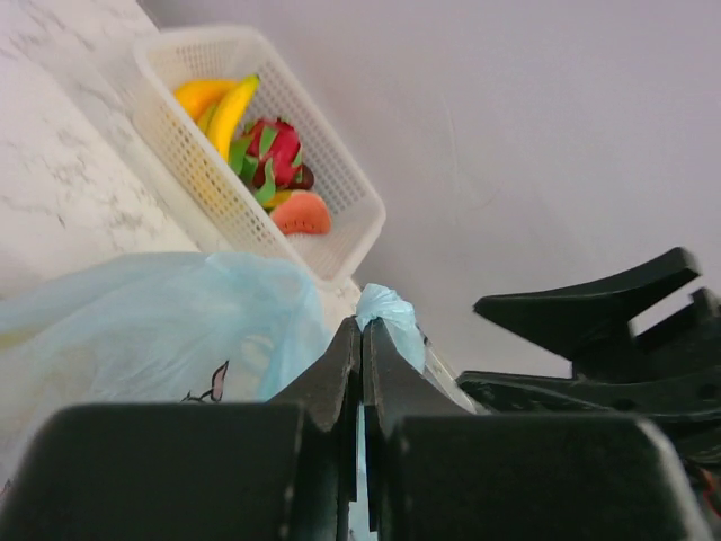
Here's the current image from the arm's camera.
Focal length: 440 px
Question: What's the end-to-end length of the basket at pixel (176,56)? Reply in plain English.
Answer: The estimate for the length of the basket at pixel (176,56) is 0.353 meters.

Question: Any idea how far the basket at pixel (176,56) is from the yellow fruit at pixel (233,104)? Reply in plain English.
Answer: A straight line from the basket at pixel (176,56) to the yellow fruit at pixel (233,104) would be 0.085 meters long.

